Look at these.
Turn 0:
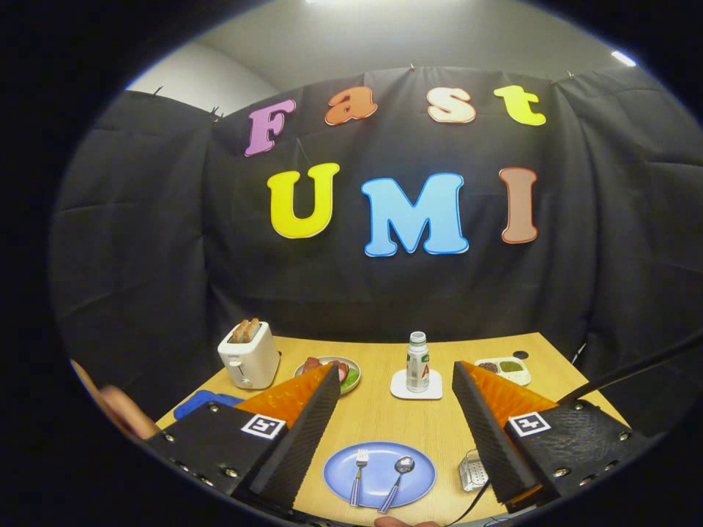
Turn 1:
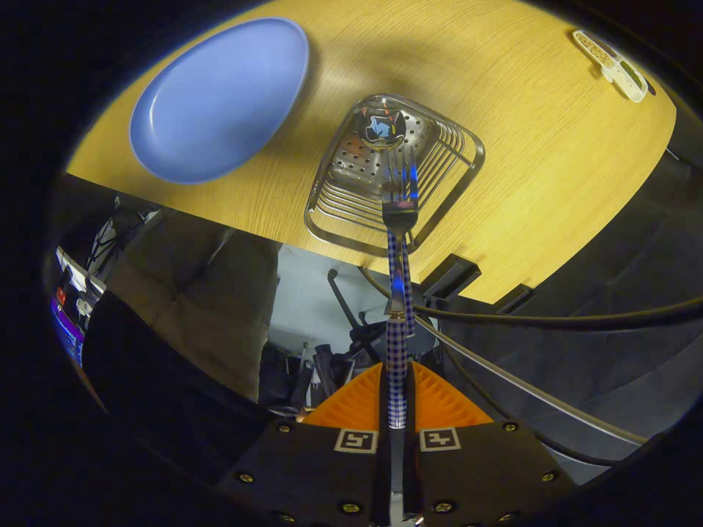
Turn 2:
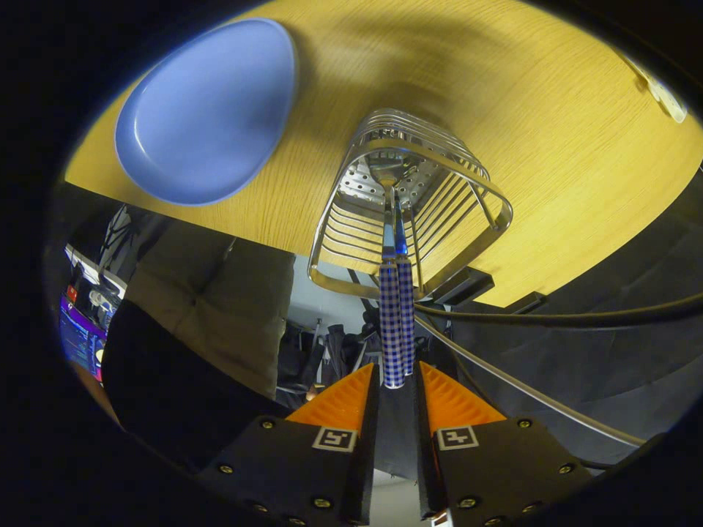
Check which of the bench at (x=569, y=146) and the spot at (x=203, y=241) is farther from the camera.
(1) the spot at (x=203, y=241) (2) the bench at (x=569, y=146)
(1) the spot at (x=203, y=241)
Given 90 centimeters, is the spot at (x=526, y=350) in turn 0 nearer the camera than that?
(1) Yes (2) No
(1) Yes
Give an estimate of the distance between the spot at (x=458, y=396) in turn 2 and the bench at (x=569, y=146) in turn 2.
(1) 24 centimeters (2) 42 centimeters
(1) 24 centimeters
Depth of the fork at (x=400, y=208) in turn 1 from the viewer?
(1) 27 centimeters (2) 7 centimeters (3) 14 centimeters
(3) 14 centimeters
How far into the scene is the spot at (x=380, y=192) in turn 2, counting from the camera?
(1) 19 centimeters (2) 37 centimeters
(1) 19 centimeters
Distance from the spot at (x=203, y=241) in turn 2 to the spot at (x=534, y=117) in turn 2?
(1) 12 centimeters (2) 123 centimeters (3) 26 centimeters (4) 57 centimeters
(4) 57 centimeters
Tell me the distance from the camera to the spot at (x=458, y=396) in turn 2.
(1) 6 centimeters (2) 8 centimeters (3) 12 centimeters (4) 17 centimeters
(2) 8 centimeters
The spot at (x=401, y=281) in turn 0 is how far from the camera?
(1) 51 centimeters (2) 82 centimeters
(2) 82 centimeters
